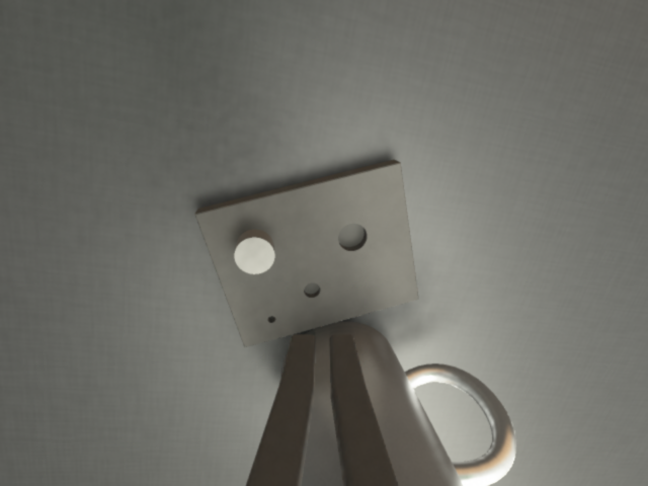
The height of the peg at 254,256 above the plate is 0.012 metres.
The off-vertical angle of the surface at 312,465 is 0°.
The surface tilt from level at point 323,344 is 90°.
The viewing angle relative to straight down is 23°.
